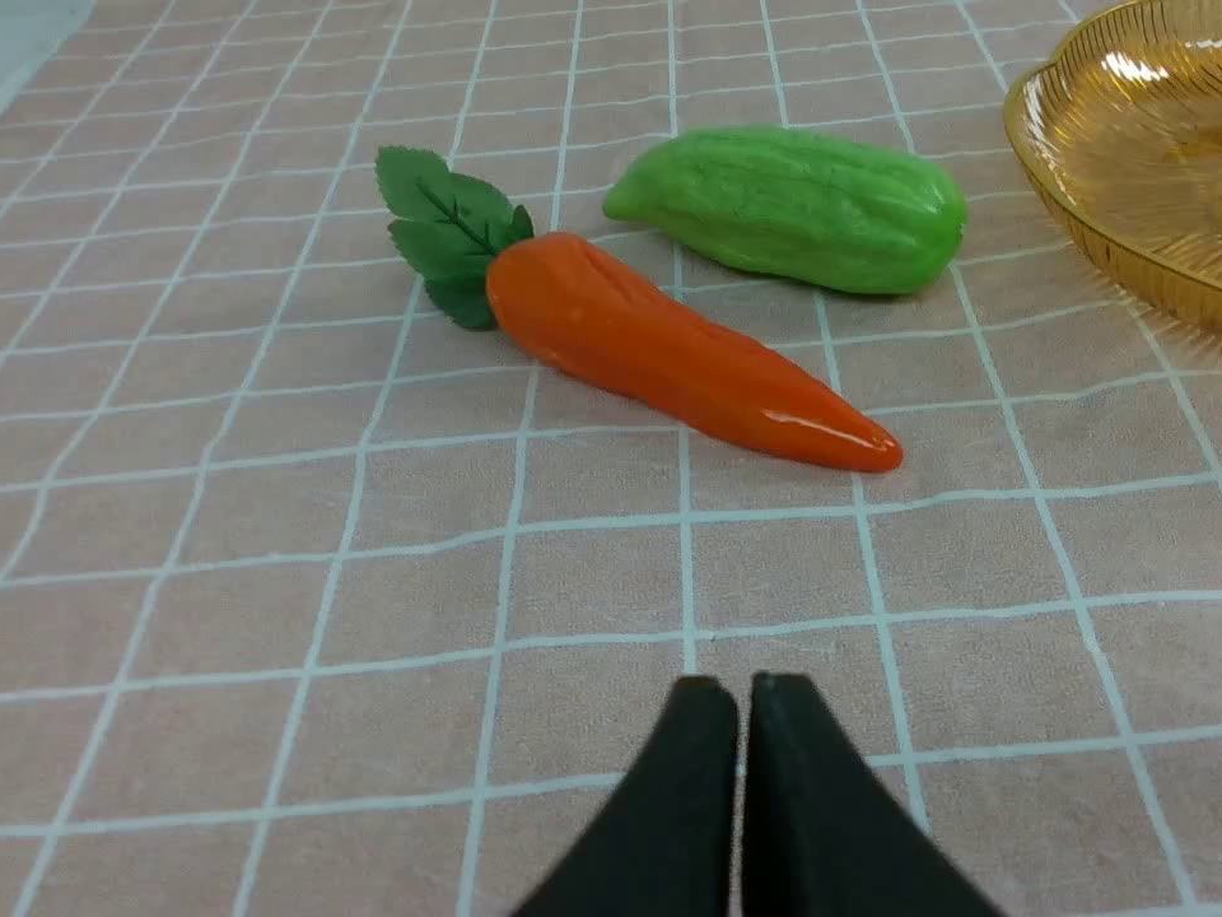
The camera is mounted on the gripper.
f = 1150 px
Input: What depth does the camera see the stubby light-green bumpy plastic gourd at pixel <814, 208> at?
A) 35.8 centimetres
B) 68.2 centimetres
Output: A)
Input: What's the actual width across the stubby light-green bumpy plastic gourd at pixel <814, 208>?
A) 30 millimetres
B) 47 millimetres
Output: B)
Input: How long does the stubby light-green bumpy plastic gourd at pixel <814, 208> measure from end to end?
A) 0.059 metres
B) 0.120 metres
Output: B)
